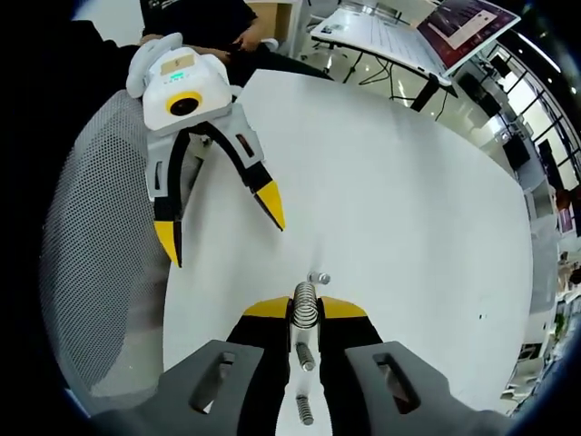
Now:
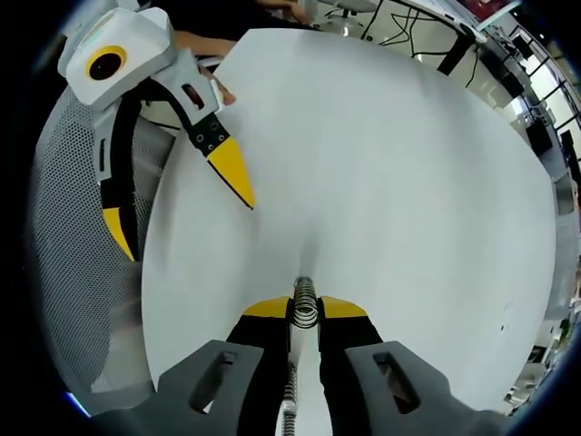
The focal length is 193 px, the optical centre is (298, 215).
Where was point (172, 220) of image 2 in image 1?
[202, 230]
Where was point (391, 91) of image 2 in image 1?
[372, 133]
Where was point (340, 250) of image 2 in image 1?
[335, 253]
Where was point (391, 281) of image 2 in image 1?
[373, 276]
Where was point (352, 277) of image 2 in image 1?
[344, 273]
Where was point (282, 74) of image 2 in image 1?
[289, 118]
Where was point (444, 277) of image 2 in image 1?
[415, 274]
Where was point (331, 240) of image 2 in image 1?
[328, 246]
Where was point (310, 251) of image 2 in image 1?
[313, 254]
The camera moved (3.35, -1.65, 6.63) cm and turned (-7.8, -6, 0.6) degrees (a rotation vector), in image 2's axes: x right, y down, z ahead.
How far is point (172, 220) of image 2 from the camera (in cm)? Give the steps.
Match in image 1: (202, 230)
Lens distortion: too large to triangulate
Depth by eye ≈ 17.5 cm
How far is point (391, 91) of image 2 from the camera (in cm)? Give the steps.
Match in image 1: (372, 133)
Lens distortion: too large to triangulate
Depth by eye ≈ 21.1 cm
